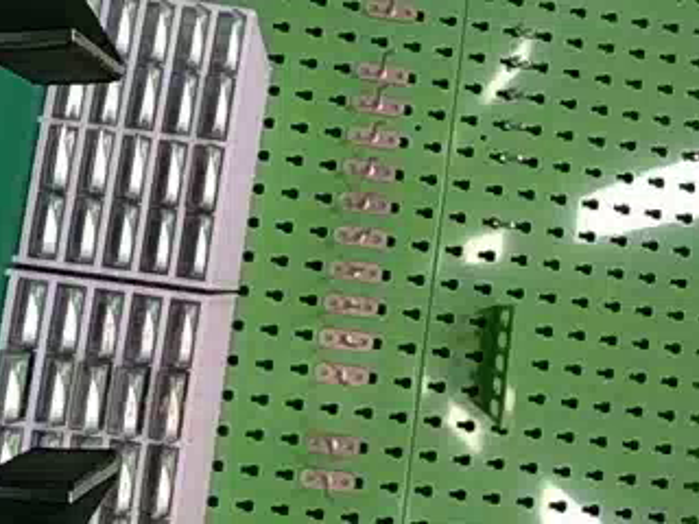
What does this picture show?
A green perforated board holds a line of pinkish hooks and a small green slotted holder, next to white-framed units with rows of clear compartments and with dark gripper fingers at the left edge.
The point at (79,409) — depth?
504 mm
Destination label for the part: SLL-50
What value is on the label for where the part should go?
The destination label reads SLL-50.
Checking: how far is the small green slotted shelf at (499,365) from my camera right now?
637 mm
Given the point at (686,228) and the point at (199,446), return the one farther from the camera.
the point at (686,228)
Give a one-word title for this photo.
Pegboard
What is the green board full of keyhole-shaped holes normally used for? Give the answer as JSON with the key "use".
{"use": "hanging and organizing tools or parts"}
